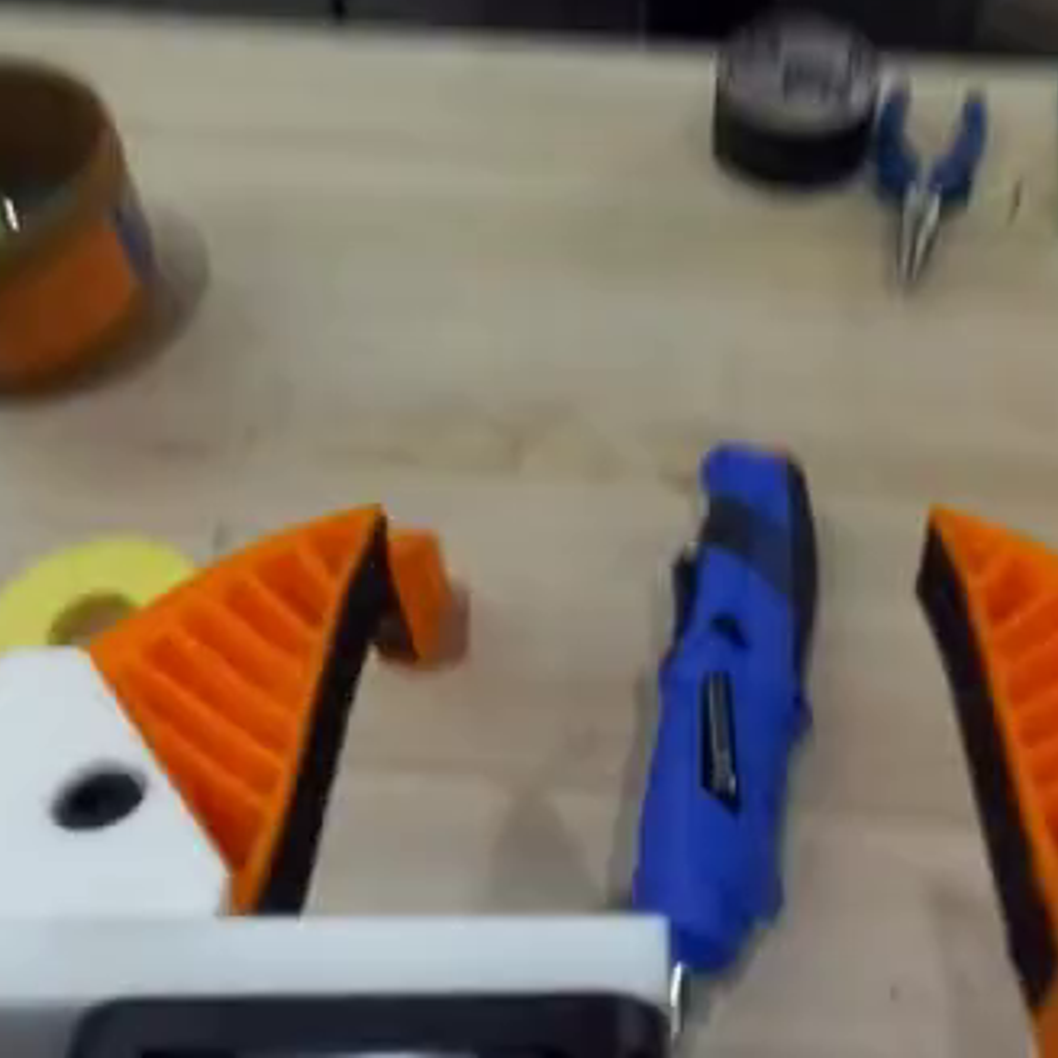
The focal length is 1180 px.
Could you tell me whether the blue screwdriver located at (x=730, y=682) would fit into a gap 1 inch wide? No
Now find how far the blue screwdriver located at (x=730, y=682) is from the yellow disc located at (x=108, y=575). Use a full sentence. A straight line from the yellow disc located at (x=108, y=575) to the blue screwdriver located at (x=730, y=682) would be 9.9 inches long.
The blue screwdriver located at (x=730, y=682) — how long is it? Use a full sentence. The longest side of the blue screwdriver located at (x=730, y=682) is approximately 7.8 inches.
